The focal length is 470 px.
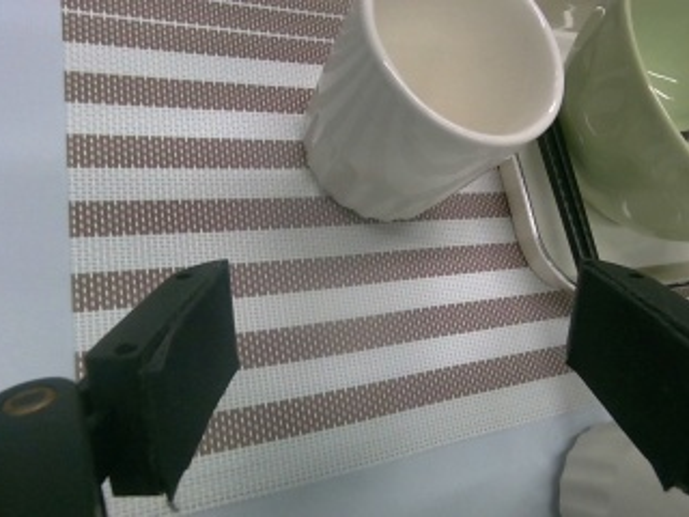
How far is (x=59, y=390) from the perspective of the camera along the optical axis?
0.065m

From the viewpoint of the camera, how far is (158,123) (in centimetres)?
15.8

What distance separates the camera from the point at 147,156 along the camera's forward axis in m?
0.154

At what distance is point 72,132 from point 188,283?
0.095 metres

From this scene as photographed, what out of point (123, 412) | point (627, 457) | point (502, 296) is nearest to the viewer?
point (123, 412)

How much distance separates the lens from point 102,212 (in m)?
0.145

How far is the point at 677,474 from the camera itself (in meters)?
0.070

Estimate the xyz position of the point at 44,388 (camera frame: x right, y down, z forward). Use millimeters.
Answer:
(-41, 18, 65)

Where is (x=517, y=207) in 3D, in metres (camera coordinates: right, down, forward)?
(0.072, -0.021, 0.192)

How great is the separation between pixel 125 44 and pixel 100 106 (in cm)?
2.6

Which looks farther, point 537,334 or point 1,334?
point 537,334

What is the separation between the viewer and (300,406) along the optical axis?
149mm

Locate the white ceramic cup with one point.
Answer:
(433, 98)

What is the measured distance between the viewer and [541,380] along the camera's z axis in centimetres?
18.2

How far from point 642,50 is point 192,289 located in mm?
238

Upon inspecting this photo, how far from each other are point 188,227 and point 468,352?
0.109 m

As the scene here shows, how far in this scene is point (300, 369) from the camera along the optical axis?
152 millimetres

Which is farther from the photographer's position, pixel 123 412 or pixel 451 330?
pixel 451 330
